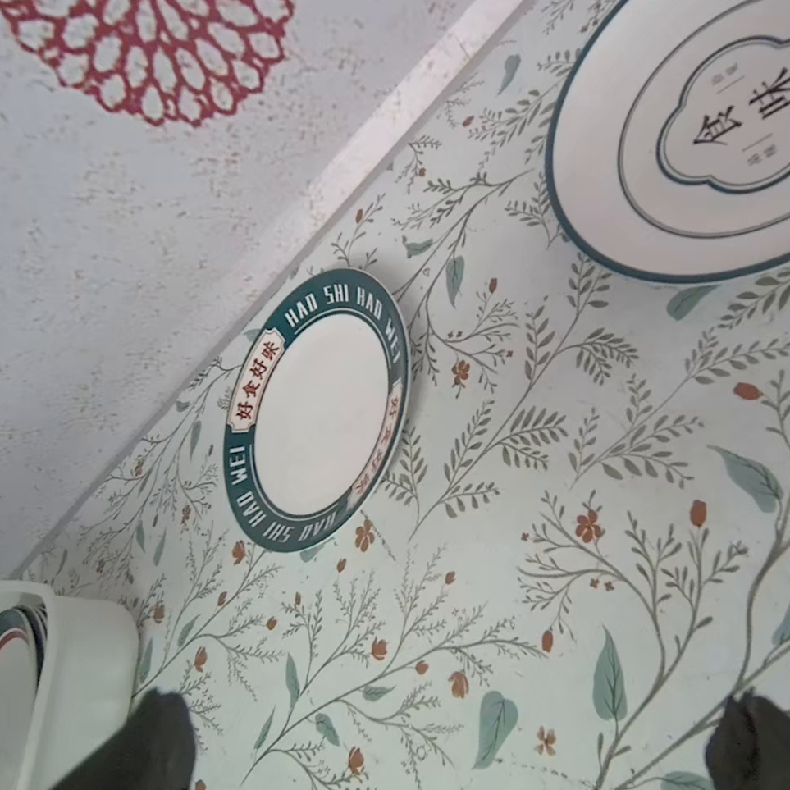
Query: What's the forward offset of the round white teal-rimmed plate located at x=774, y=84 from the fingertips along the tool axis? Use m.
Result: 0.218 metres.
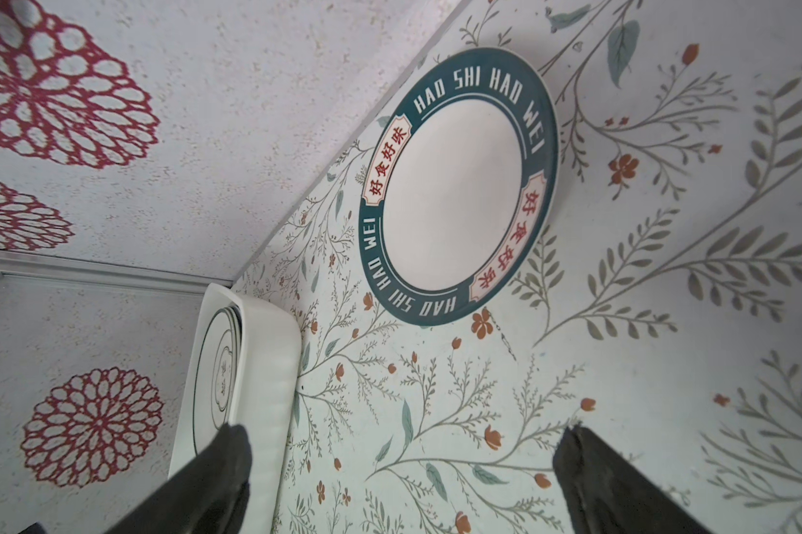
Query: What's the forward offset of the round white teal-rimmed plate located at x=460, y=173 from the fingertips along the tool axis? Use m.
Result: 0.169 metres.
